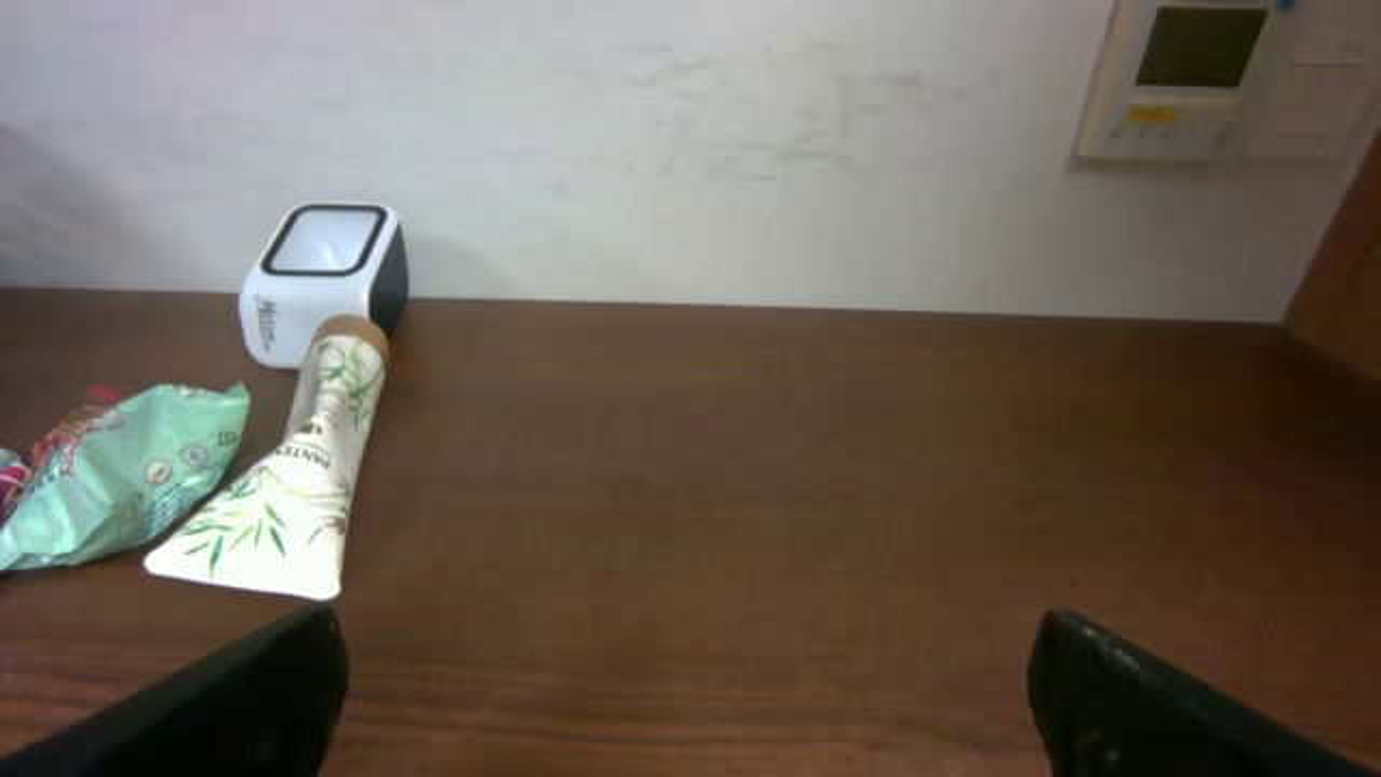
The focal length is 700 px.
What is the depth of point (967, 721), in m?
0.275
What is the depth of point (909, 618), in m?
0.320
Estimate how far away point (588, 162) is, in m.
0.572
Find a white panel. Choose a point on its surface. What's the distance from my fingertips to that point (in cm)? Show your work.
Where the fingertips would meet: pixel (682, 643), depth ~ 9.5 cm
White panel: pixel (1209, 78), depth ~ 53.1 cm
Forward = object depth - fingertip depth = 53.1 - 9.5 = 43.6 cm
Right of the fingertips ~ 40.3 cm
Down from the fingertips ~ -27.0 cm
Total distance = sqrt(forward**2 + right**2 + down**2) = sqrt(43.6**2 + 40.3**2 + (-27.0)**2) = 65.2 cm
